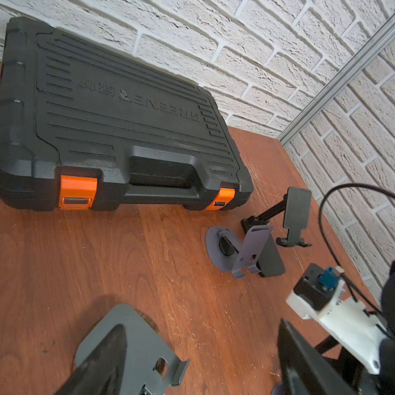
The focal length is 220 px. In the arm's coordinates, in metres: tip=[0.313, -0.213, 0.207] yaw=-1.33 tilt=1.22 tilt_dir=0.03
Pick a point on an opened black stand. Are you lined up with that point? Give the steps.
Opened black stand: pixel (296, 210)
Spot straight below the gripper: (106, 372)
Gap right in the picture ≈ 0.239 m
Gap up in the picture ≈ 0.218 m
Picture right, in the arm's axes = (cos(yaw), sin(yaw)) = (cos(-1.33), sin(-1.33)) = (0.238, -0.971)
Picture up, in the arm's axes = (-sin(yaw), cos(yaw)) = (0.971, 0.238)
Move = gap right × picture right + gap up × picture up = 0.239 × (0.238, -0.971) + 0.218 × (0.971, 0.238) = (0.269, -0.180) m
Goal = tip + move = (0.313, -0.213) + (0.269, -0.180) = (0.582, -0.393) m
Length of the move = √(0.269² + (-0.180)²) = 0.324 m
Lined up (within 0.02 m)? 0.324 ≥ 0.02, so no
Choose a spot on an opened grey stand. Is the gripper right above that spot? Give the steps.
Opened grey stand: pixel (252, 253)
Spot straight below the gripper: (106, 372)
Gap right in the picture ≈ 0.176 m
Gap up in the picture ≈ 0.150 m
Picture right, in the arm's axes = (cos(yaw), sin(yaw)) = (cos(-1.33), sin(-1.33)) = (0.238, -0.971)
Picture up, in the arm's axes = (-sin(yaw), cos(yaw)) = (0.971, 0.238)
Move = gap right × picture right + gap up × picture up = 0.176 × (0.238, -0.971) + 0.150 × (0.971, 0.238) = (0.188, -0.135) m
Goal = tip + move = (0.313, -0.213) + (0.188, -0.135) = (0.501, -0.348) m
Length of the move = √(0.188² + (-0.135)²) = 0.231 m
Lined up (within 0.02 m)? 0.231 ≥ 0.02, so no
